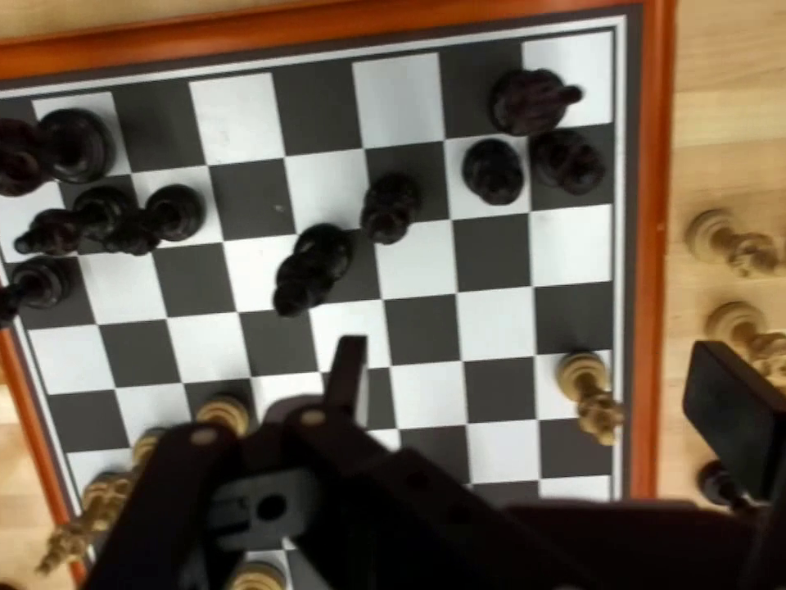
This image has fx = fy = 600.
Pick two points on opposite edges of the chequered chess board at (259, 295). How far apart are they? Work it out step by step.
True size ≈ 33.4 cm
Endpoints: (15, 325), (630, 251)
Size in the image = √((630 − 15)² + (325 − 251)²) = 619 px
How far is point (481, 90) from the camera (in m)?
0.283
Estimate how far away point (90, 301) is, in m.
0.327
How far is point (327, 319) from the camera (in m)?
0.325
